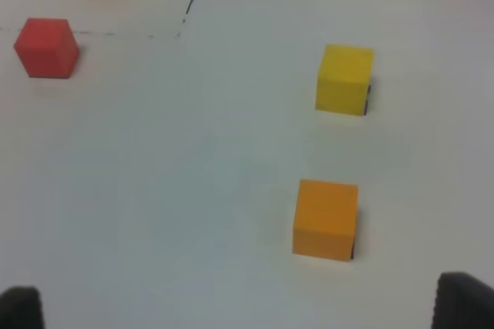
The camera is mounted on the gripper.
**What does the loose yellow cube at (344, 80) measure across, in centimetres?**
roughly 4.0 centimetres

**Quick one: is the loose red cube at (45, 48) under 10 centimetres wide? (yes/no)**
yes

